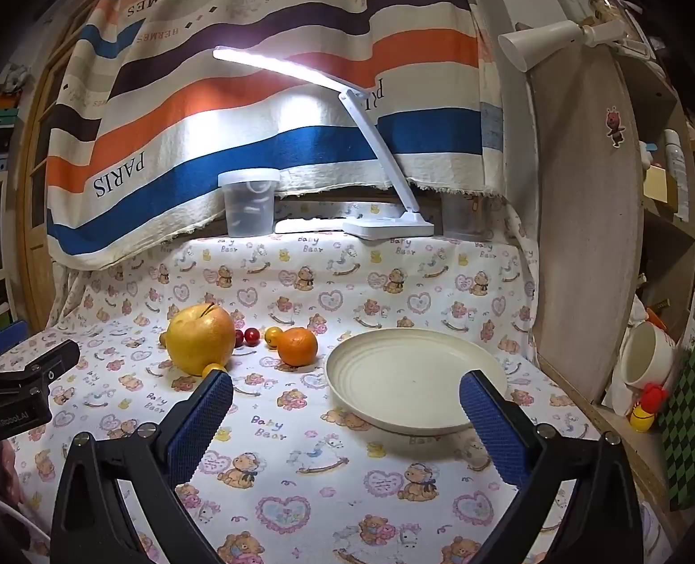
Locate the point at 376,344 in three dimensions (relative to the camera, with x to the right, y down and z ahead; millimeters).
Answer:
(38, 82, 356)

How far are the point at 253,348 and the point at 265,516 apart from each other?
25.2 cm

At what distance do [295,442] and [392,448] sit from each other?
0.081 m

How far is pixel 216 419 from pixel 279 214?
1.511ft

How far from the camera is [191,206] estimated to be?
1.244ft

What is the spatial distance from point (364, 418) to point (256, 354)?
7.53 inches

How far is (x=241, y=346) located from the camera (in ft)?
1.186

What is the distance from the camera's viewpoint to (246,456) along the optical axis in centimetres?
17.6

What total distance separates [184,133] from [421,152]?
1.200 ft

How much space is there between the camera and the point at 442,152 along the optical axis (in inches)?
12.65

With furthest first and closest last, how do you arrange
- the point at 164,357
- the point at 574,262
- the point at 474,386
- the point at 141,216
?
1. the point at 141,216
2. the point at 164,357
3. the point at 574,262
4. the point at 474,386

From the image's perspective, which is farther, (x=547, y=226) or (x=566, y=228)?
(x=547, y=226)

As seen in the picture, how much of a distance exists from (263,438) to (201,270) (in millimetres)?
306

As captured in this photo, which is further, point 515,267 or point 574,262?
point 515,267

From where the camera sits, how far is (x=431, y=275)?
39.4 centimetres

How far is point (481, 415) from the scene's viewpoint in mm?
83

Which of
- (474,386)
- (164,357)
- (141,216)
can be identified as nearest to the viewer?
(474,386)

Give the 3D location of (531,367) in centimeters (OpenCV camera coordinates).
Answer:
(27.1, 12.3, 32.3)

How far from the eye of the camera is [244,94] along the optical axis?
386mm

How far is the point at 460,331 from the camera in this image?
0.372 m

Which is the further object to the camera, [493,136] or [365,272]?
[365,272]

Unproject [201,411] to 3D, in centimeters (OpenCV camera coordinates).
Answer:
(-4.9, 4.3, 7.5)

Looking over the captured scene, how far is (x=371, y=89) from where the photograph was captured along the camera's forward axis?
38.3cm
